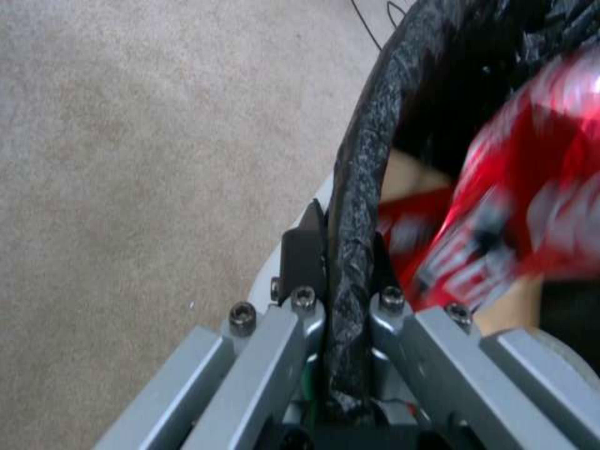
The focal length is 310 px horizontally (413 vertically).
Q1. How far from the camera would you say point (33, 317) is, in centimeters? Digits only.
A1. 34.6

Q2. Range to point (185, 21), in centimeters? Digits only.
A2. 69.1

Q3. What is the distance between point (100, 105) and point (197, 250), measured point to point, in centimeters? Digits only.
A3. 24.3

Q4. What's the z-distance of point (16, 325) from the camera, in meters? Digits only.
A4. 0.335

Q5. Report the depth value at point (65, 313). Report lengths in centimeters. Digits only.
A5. 36.2

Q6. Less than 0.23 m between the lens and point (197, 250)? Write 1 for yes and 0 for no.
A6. 0

